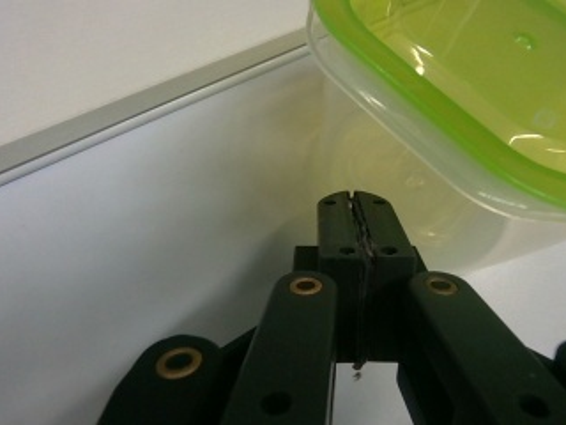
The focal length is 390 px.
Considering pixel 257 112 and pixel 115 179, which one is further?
pixel 257 112

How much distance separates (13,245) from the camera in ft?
0.363

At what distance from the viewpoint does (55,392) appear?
9.4 cm

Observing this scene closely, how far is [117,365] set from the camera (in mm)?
99

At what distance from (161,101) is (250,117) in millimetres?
31

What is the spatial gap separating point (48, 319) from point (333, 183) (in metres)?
0.091

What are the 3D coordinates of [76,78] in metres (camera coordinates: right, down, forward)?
(-0.064, -0.042, 0.125)

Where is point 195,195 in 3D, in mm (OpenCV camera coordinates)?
(-28, -5, 126)

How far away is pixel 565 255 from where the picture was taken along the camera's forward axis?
0.432ft

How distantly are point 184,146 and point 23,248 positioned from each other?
2.17 inches

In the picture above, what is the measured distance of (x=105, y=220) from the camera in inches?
4.63

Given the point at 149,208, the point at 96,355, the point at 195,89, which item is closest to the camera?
the point at 96,355

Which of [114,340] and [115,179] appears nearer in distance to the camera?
[114,340]

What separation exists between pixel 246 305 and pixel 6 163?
7.9 centimetres

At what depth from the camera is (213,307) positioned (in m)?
0.109

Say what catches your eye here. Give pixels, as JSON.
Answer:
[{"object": "clear green-lidded plastic tub", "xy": [506, 115]}]

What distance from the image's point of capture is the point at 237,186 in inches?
5.09

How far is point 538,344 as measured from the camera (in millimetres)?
110
